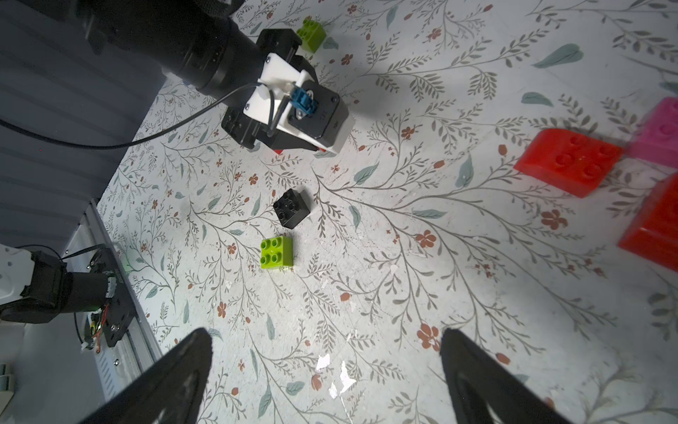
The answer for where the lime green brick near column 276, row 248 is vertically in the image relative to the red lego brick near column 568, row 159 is down.
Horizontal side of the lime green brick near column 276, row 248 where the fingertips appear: right
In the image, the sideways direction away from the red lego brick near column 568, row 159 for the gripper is left.
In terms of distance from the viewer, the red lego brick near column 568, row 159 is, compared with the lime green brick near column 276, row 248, closer.
